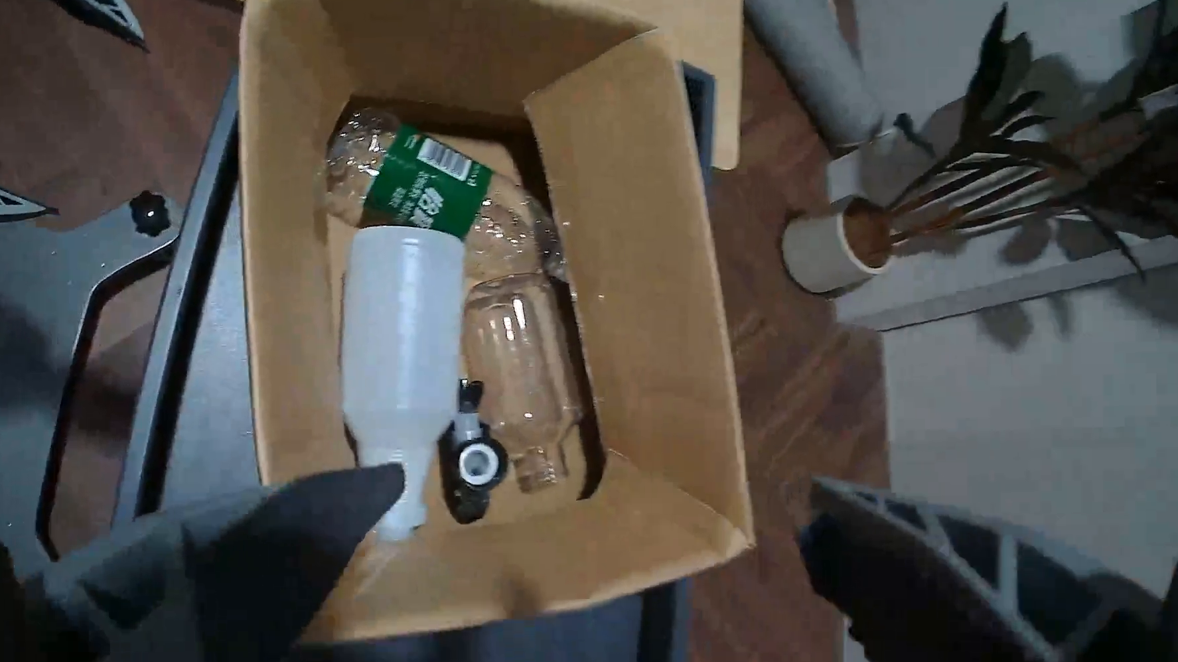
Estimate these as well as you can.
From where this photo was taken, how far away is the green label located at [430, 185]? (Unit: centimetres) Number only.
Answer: 39.7
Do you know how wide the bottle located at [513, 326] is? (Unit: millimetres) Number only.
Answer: 60
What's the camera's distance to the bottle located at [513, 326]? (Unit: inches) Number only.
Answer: 17.0
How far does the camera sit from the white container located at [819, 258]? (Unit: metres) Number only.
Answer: 1.698
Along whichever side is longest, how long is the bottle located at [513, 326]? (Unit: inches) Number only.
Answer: 5.6
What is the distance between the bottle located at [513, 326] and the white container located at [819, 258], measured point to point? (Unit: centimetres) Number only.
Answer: 143.6
